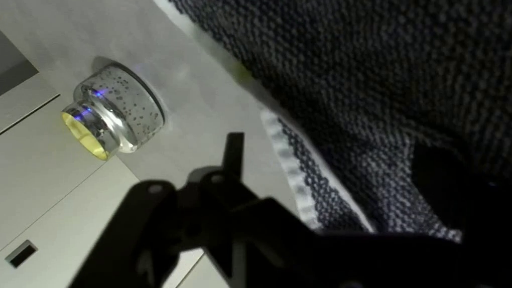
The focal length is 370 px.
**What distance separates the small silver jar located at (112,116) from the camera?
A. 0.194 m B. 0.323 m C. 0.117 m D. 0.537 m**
B.

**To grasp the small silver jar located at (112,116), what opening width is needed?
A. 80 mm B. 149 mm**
A.

